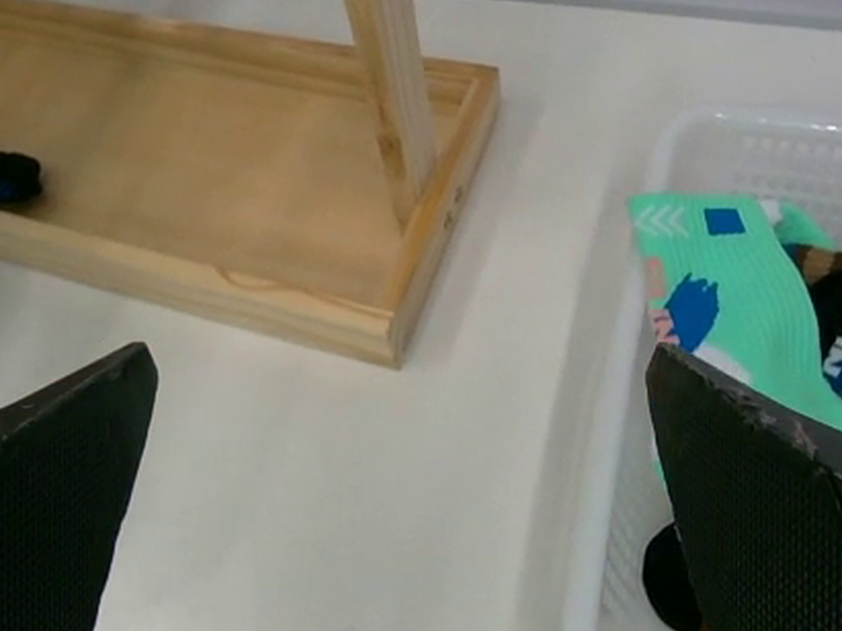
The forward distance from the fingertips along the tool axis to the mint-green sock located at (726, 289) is 169 millimeters.
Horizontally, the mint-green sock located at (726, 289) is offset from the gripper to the right.
